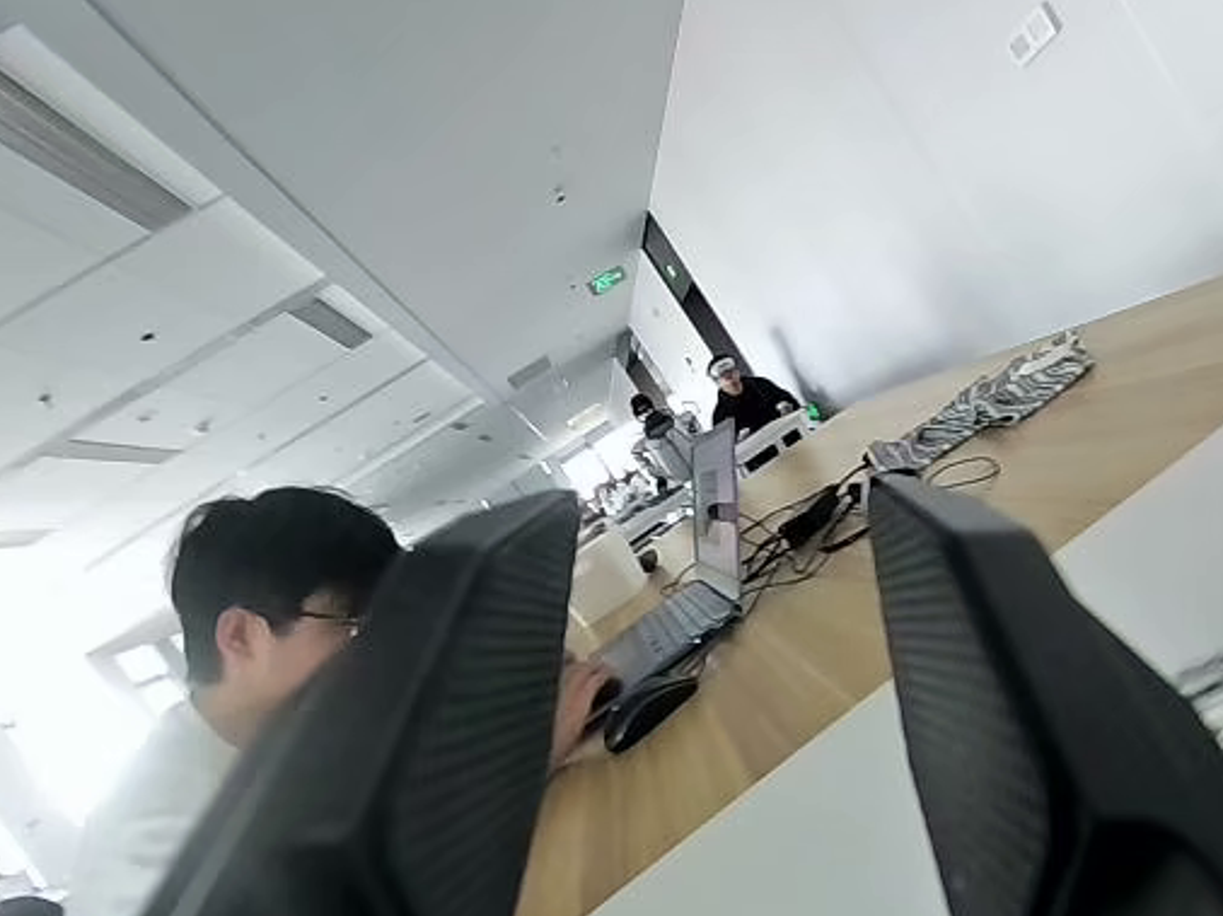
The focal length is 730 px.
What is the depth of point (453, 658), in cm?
6.3
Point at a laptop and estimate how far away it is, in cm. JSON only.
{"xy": [699, 610], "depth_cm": 97.7}
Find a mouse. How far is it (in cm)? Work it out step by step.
Position in the image: (656, 699)
Opposite edges: (604, 744), (681, 677)
Size in pixels = sqrt((681 - 604)**2 + (744 - 677)**2) = 102 px
Real size ~ 10.8 cm
Depth = focal length * real size / size in pixels = 730 * 10.8 / 102 = 77.3 cm
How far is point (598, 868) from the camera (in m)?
0.584
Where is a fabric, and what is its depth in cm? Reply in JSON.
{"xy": [1006, 397], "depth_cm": 100.7}
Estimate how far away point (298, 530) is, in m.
0.751
